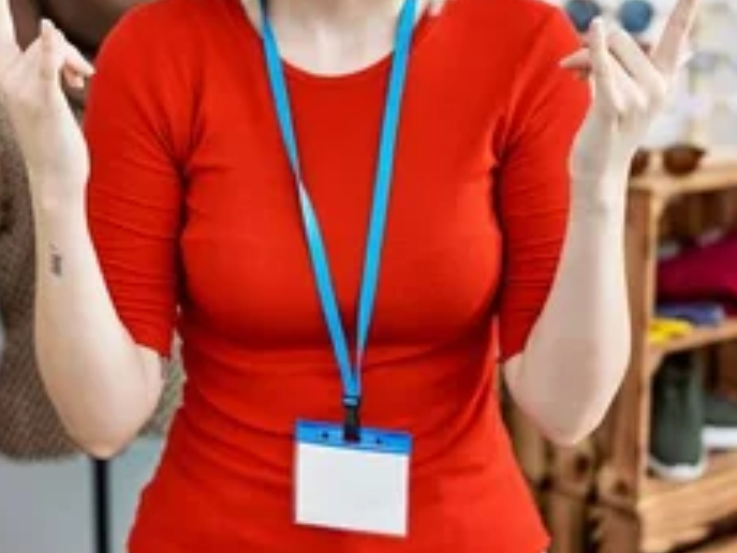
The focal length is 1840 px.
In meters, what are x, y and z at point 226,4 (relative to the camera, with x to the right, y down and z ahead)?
(-0.12, -0.23, 1.52)

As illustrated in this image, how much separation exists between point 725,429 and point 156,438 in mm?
808

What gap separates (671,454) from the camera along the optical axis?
227 cm

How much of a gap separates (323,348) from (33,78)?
0.32 meters

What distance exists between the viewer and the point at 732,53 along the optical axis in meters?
2.59

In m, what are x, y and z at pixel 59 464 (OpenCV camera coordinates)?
(-0.52, 0.31, 3.06)

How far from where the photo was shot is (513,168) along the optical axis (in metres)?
1.48

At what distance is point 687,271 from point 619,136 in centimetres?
109

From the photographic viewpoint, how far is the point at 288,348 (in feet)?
4.86

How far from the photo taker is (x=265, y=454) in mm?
1487

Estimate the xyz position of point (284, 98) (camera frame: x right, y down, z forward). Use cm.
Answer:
(-7, -14, 147)

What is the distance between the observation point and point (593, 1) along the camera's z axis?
2.32 metres

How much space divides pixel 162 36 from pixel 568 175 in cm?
35

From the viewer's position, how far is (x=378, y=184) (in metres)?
1.46

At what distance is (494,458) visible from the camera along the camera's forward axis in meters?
1.54

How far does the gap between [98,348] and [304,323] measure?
6.4 inches

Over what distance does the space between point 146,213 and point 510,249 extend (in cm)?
30

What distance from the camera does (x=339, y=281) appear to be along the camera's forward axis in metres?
1.46
